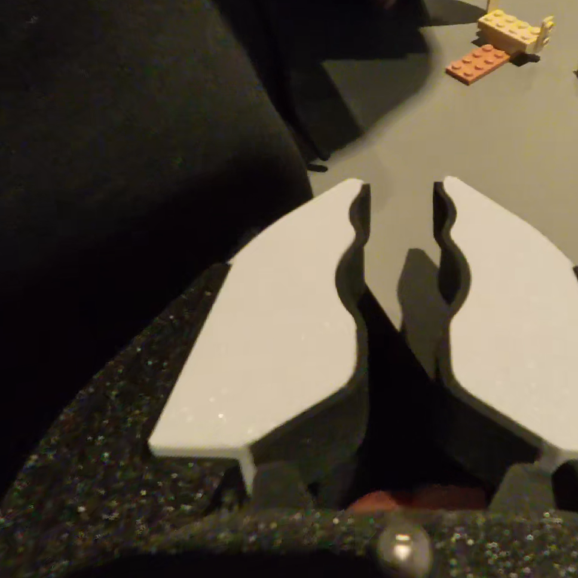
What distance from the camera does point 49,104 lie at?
99mm

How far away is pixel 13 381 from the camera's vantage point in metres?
0.12

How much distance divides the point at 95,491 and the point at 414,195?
14.4 cm

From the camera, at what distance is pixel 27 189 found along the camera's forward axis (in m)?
0.10

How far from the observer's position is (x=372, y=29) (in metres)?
0.25

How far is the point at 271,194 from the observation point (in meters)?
0.15

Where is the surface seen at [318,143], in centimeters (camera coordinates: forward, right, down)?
(20.2, 1.4, -6.3)

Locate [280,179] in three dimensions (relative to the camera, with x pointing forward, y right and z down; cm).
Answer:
(15.6, -0.1, -3.6)

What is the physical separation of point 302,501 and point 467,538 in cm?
2.0

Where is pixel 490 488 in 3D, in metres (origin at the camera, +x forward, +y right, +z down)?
(0.124, 0.053, 0.051)

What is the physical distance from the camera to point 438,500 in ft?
0.41

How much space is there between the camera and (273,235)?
0.11 meters

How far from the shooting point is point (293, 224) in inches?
4.25

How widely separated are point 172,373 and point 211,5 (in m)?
0.09

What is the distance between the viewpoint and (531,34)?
203 millimetres
